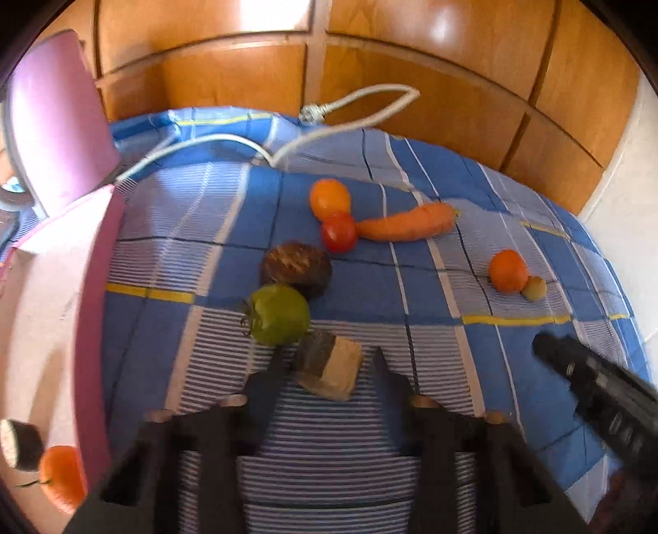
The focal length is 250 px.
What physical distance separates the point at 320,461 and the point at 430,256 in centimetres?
17.1

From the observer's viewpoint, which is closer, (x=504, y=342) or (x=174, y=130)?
(x=504, y=342)

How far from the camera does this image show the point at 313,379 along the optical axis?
9.9 cm

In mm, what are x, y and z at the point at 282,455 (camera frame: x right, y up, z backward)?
(-21, -79, -98)

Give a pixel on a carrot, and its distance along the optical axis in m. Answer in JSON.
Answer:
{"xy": [407, 222], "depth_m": 0.191}

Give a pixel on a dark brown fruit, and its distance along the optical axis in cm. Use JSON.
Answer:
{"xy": [296, 269], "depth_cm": 14.1}

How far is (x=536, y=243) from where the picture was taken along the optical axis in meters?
0.243

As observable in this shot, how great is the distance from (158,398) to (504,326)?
0.778 feet

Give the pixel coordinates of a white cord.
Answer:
(369,122)

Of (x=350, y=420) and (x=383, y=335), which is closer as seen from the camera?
(x=350, y=420)

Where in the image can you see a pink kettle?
(58, 119)

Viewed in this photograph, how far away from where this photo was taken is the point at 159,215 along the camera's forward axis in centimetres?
17.7

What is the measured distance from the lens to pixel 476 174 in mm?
308

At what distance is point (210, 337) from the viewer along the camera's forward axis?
129 millimetres

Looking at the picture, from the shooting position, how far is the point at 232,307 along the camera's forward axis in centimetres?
14.2

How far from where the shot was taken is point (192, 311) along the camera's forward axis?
0.445 ft

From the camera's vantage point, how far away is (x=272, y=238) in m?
0.182

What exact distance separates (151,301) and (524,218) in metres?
0.437

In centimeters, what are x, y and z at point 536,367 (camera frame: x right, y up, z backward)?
(16.4, -6.4, -14.0)

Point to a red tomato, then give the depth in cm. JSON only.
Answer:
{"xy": [338, 232], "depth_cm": 17.0}

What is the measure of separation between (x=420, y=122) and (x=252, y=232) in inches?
13.13

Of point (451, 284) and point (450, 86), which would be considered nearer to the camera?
point (451, 284)

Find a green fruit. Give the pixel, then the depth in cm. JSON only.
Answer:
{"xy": [280, 314], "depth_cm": 11.7}
